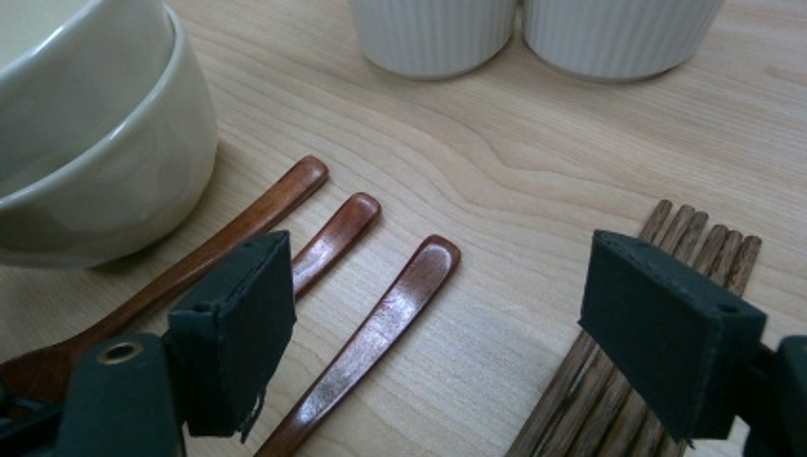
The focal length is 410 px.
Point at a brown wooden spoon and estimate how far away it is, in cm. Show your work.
Position in the image: (433, 263)
Edges: (348, 343), (373, 363)
Apparent size = sqrt((373 - 348)^2 + (363 - 343)^2) = 32 px
Real size: about 1.1 cm
Depth = focal length * real size / apparent size = 410 * 1.1 / 32 = 14.1 cm
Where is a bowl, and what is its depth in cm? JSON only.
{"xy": [84, 216], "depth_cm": 13.1}
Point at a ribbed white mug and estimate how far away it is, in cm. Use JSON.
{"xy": [611, 40], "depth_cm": 17.3}
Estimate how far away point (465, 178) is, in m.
0.176
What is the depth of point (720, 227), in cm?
14.4
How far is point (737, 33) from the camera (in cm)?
20.1
